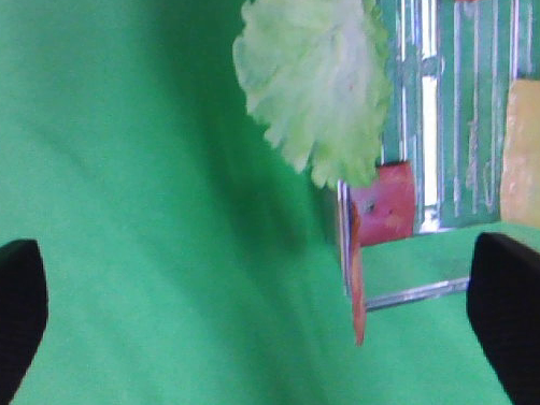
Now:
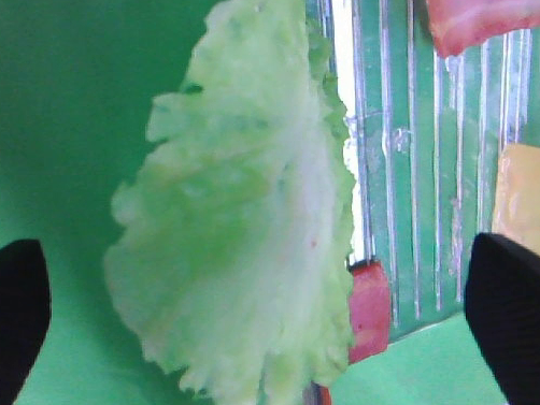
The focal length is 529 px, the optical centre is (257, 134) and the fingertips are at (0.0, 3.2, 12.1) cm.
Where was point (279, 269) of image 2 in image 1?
[327, 90]
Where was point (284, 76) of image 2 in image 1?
out of view
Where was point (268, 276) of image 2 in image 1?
[319, 91]
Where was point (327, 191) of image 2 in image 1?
[363, 61]
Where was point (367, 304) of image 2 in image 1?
[396, 194]
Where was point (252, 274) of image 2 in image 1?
[310, 87]
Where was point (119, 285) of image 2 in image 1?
[240, 61]
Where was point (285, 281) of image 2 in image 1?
[330, 101]
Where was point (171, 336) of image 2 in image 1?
[262, 104]
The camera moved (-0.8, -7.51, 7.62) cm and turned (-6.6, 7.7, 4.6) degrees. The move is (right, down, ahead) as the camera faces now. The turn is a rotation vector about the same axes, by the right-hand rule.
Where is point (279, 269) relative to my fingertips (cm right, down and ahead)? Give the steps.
Match in image 1: (327, 90)
Lens distortion: small
With the camera's turn undone = (327, 90) rotated by (6.6, -7.7, -4.6) degrees = (250, 26)
Shift in y = 26 − 269 = -243 px
Pixels from centre = 26 − 134 = -108 px
Depth = (focal length × move down − pixels from centre × move ahead) / shift = (529 × (-7.51) − (-108) × 7.62) / (-243) = (-3972.79 − (-822.96)) / (-243) = -3149.83 / (-243) = 13.0 cm
Right of the camera = (x − centre x) × depth / focal length = (279 − 257) × 13.0 / 529 = 0.5 cm
Down from the camera = (y − centre y) × depth / focal length = (269 − 134) × 13.0 / 529 = 3.3 cm
From the fingertips = (right, down, depth) − fingertips = (0.5, 3.3, 13.0) − (0.0, 3.2, 12.1) = (0.5, 0.1, 0.9) cm
Between the fingers? maybe
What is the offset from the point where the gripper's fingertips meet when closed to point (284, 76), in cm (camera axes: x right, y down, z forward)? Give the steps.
Match in image 1: out of view, so can't triangulate
Depth ≈ 11.6 cm
Right of the camera = (x − centre x) × depth / focal length = (284 − 257) × 11.6 / 529 = 0.6 cm
Down from the camera = (y − centre y) × depth / focal length = (76 − 134) × 11.6 / 529 = -1.3 cm
From the fingertips = (right, down, depth) − fingertips = (0.6, -1.3, 11.6) − (0.0, 3.2, 12.1) = (0.6, -4.5, -0.5) cm
Between the fingers? no
